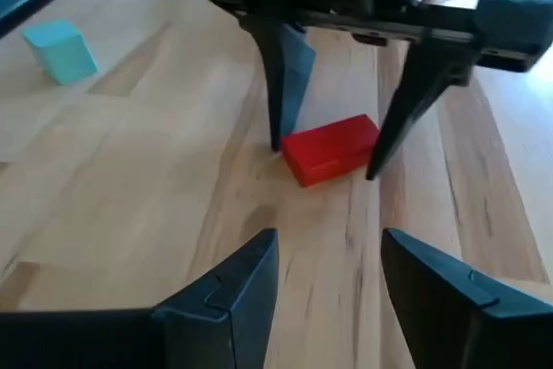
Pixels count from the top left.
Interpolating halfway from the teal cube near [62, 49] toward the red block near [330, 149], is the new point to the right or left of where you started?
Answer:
Right
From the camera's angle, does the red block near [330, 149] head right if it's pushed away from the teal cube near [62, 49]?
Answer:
Yes
